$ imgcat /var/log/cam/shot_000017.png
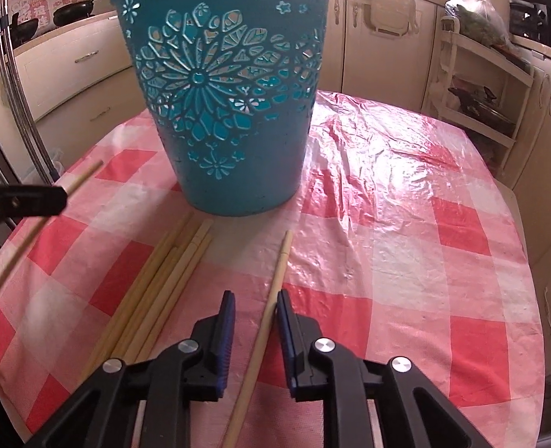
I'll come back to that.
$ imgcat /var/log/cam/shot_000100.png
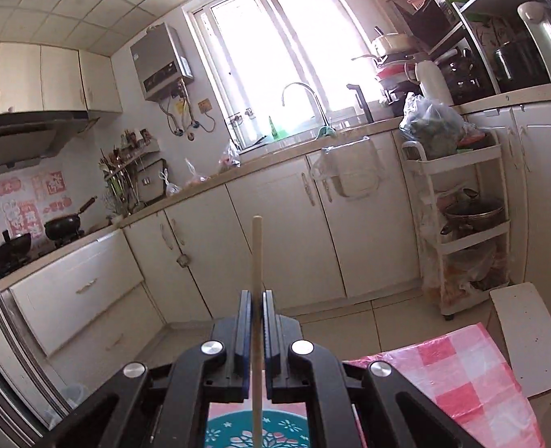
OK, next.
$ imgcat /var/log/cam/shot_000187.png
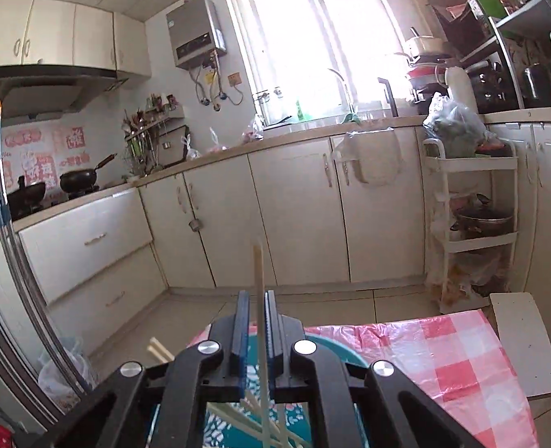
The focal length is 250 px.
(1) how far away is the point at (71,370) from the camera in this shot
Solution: 388 mm
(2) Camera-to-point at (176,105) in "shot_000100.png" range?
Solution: 1504 mm
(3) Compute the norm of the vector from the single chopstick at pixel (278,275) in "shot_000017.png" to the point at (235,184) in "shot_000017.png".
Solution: 60 mm
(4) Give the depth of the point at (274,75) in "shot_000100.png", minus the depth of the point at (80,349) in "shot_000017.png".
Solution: 1329 mm
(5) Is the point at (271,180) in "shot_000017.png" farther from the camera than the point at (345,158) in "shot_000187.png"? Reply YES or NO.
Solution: NO
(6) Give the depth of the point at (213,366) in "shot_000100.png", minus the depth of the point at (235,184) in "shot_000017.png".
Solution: -80 mm
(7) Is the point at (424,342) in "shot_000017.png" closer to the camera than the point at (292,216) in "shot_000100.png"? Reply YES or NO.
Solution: YES
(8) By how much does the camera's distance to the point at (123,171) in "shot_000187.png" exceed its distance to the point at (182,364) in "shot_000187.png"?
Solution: 1668 mm
